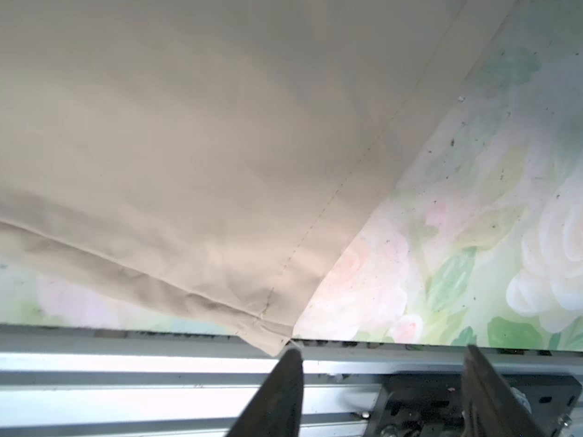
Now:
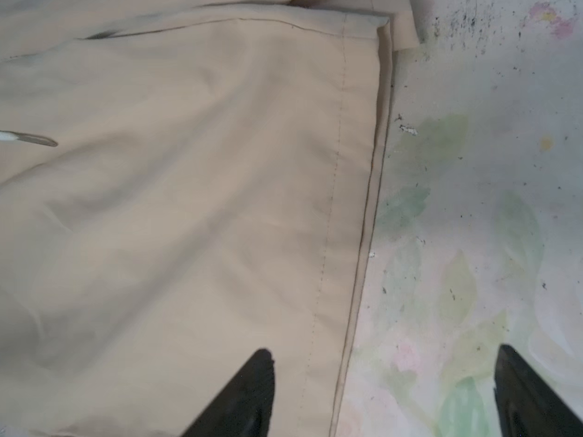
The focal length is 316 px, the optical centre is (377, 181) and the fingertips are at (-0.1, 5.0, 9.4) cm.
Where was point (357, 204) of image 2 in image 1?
[484, 38]
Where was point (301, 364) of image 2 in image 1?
[334, 180]
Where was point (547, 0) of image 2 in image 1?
out of view
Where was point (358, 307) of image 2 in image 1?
[420, 146]
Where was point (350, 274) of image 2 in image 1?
[439, 108]
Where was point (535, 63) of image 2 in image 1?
out of view
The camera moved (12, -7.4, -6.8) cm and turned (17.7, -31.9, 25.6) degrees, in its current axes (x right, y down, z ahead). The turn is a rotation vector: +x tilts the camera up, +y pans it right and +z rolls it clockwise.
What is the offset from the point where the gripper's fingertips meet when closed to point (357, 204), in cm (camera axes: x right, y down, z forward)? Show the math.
In image 1: (484, 38)
Lens distortion: small
Without the rotation = (484, 38) rotated by (-17.7, 31.9, -25.6) degrees = (633, 33)
Parallax in x = 633 - 357 = 276 px
Pixels from centre = 633 - 377 = 256 px
Depth = (focal length * move right - pixels from centre * move ahead) / parallax = (316 * 12 - 256 * (-6.8)) / 276 = (3792 - (-1740.8)) / 276 = 5532.8 / 276 = 20.0 cm
Right of the camera = (x - centre x) * depth / focal length = (357 - 377) * 20.0 / 316 = -1.3 cm
Down from the camera = (y - centre y) * depth / focal length = (204 - 181) * 20.0 / 316 = 1.5 cm
Offset = (right, down, depth) - fingertips = (-1.3, 1.5, 20.0) - (-0.1, 5.0, 9.4) = (-1.2, -3.5, 10.6) cm
Is that point where the fingertips would close? no
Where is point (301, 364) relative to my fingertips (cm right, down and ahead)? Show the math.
In image 1: (334, 180)
Lens distortion: small
Without the rotation = (334, 180) rotated by (-17.7, 31.9, -25.6) degrees = (546, 262)
Parallax in x = 546 - 301 = 245 px
Pixels from centre = 546 - 377 = 169 px
Depth = (focal length * move right - pixels from centre * move ahead) / parallax = (316 * 12 - 169 * (-6.8)) / 245 = (3792 - (-1149.2)) / 245 = 4941.2 / 245 = 20.2 cm
Right of the camera ≈ -4.9 cm
Down from the camera ≈ 11.0 cm
Offset = (right, down, depth) - fingertips = (-4.9, 11.0, 20.2) - (-0.1, 5.0, 9.4) = (-4.8, 6.0, 10.8) cm
Is that point where the fingertips would close? no
